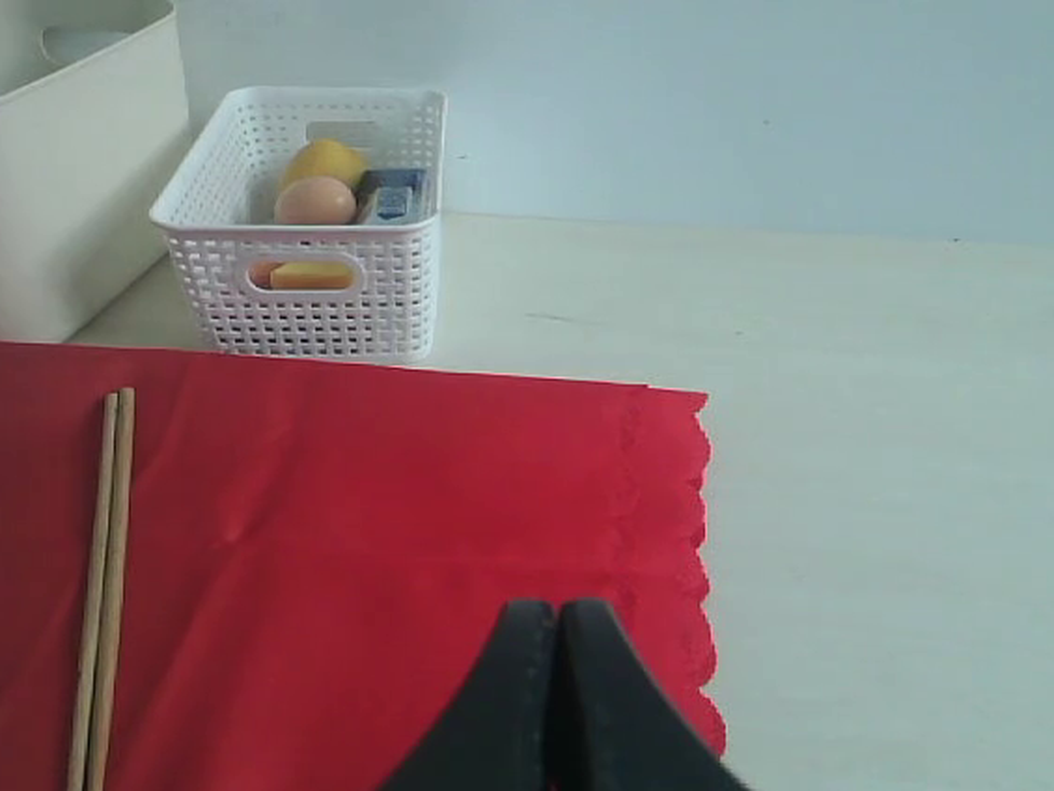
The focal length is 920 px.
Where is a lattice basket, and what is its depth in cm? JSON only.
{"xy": [245, 125], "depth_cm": 63.3}
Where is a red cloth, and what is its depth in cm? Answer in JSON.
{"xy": [340, 521], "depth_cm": 41.7}
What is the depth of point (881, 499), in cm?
44.6
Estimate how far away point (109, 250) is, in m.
0.538
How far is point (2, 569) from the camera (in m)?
0.392
